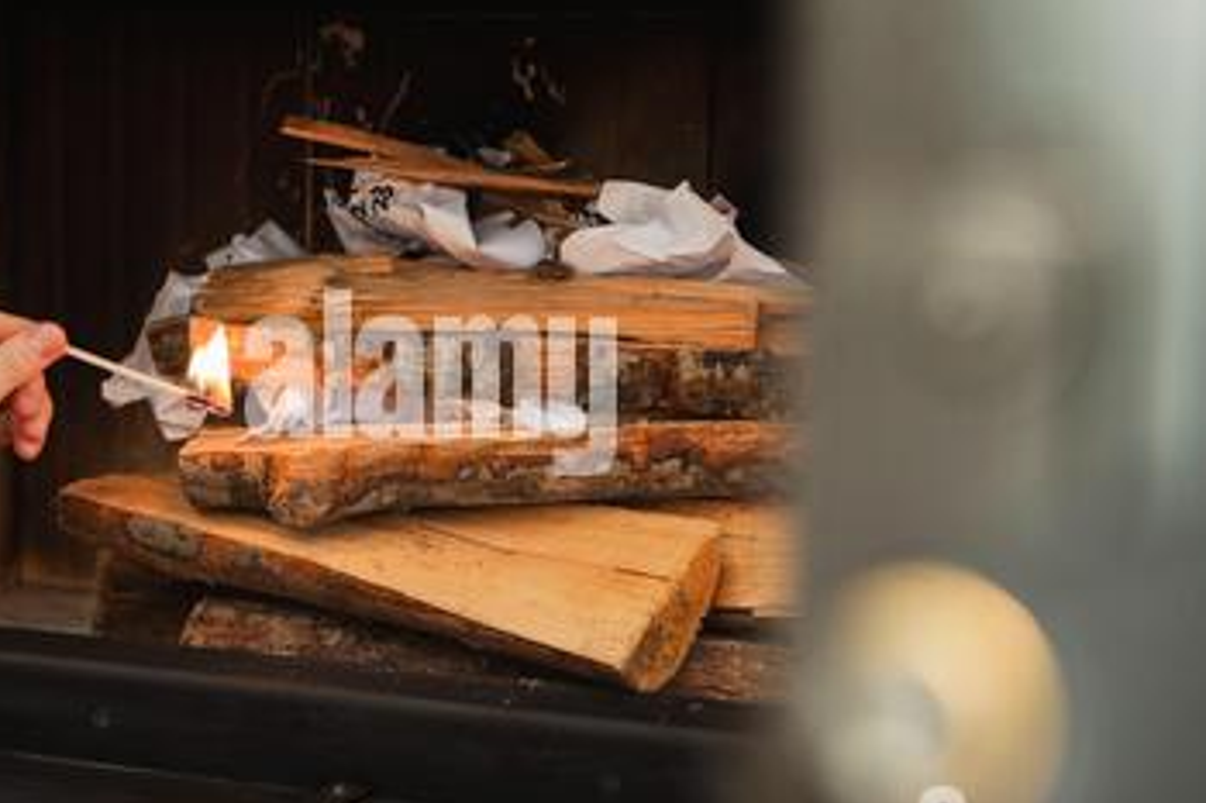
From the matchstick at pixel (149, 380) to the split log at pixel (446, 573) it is 0.8 feet.
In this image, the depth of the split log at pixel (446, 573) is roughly 4.3 feet.
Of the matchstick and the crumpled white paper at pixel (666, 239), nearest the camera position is the matchstick.
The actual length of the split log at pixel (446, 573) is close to 1.1 feet.
